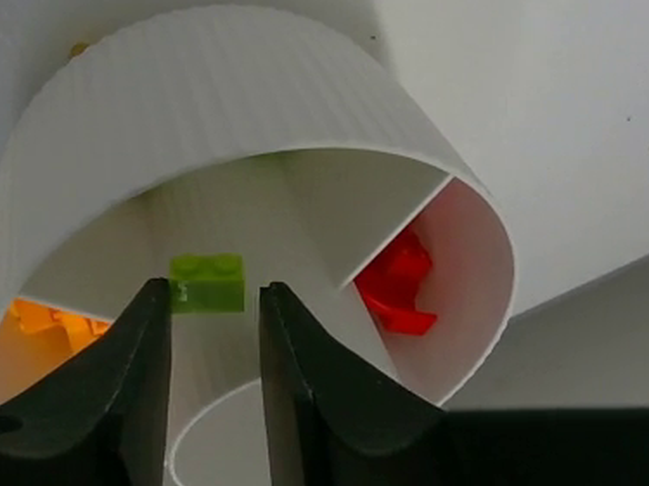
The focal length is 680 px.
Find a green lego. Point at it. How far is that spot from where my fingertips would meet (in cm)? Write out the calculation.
Where the fingertips would meet: at (214, 290), depth ≈ 14.9 cm
Green lego: at (208, 282), depth ≈ 14.9 cm
Forward = object depth - fingertip depth = 14.9 - 14.9 = 0.0 cm
Right of the fingertips ≈ -0.1 cm
Down from the fingertips ≈ -0.2 cm
Total distance = √(forward² + right² + down²) = √(0.0² + (-0.1)² + (-0.2)²) = 0.2 cm
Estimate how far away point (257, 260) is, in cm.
17.2
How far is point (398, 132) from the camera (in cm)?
15.4
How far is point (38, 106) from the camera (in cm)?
19.2
